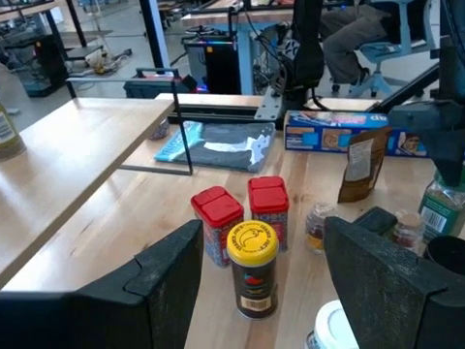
Which one is more in the foreground, the red-lidded spice box at (269, 203) or the yellow-lidded jar at (252, 237)? Format: JSON
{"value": "yellow-lidded jar"}
How much is the width of the yellow-lidded jar at (252, 237) in cm? Format: JSON
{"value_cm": 4.0}
Please give distance of the red-lidded spice box at (269, 203) from the white-lidded jar at (331, 328). In cm, please. Format: JSON
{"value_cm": 17.4}
